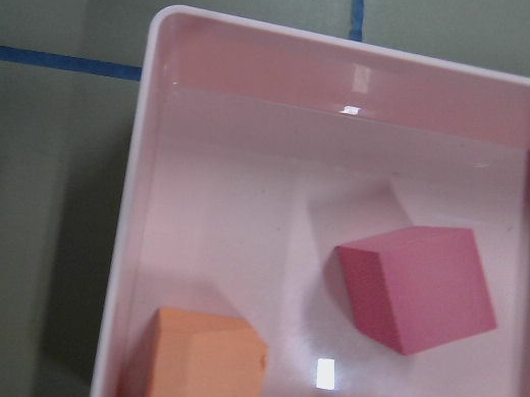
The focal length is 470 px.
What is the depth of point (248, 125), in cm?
33.8
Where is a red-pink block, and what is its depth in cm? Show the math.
Location: (415, 278)
Edge pixels: (352, 305), (482, 271)
Size in pixels = √((482 - 352)² + (305 - 271)²) = 134 px
True size ≈ 8.3 cm
Depth = focal length × true size / size in pixels = 470 × 8.3 / 134 = 29.1 cm
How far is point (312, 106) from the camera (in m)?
0.339
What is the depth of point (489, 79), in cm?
25.6
